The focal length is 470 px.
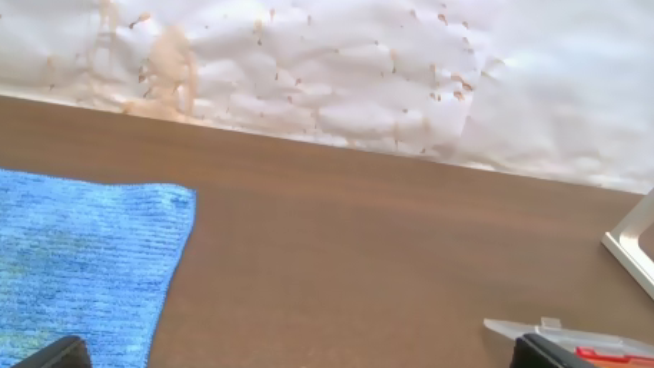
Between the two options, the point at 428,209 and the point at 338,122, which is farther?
the point at 338,122

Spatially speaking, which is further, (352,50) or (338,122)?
(338,122)

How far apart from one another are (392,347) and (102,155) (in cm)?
35.4

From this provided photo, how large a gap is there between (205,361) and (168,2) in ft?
1.405

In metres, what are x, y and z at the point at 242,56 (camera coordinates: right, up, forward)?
(-0.106, 0.159, 0.576)

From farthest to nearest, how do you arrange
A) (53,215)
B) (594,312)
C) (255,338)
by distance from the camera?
(594,312), (53,215), (255,338)

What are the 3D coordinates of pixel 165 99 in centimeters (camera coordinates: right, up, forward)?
(-21.0, 11.0, 58.9)

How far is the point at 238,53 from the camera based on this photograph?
1.881 feet

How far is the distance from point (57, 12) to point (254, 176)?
12.22 inches

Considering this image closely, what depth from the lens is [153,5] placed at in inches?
21.22

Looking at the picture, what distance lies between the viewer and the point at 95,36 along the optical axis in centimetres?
54.6

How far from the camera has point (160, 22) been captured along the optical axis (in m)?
0.548

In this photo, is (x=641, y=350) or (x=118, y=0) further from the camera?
(x=118, y=0)

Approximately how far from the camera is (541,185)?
0.662 m

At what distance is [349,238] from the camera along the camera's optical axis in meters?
0.448

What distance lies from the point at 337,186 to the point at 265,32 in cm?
21.0

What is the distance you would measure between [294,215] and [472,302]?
181 millimetres

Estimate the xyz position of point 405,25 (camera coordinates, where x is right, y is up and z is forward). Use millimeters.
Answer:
(95, 194, 579)

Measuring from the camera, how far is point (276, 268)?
384mm

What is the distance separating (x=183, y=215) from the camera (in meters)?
0.411

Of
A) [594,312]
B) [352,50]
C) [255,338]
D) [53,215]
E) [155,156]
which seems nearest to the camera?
[255,338]

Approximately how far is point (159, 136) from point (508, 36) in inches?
17.66

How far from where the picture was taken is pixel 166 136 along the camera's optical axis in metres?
0.551
